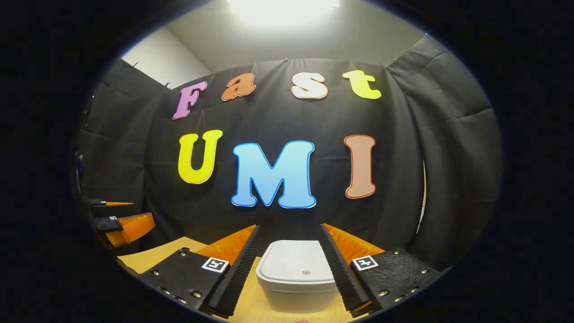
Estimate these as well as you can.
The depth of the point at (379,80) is 572 millimetres.
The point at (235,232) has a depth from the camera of 586 millimetres.
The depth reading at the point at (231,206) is 586 millimetres.
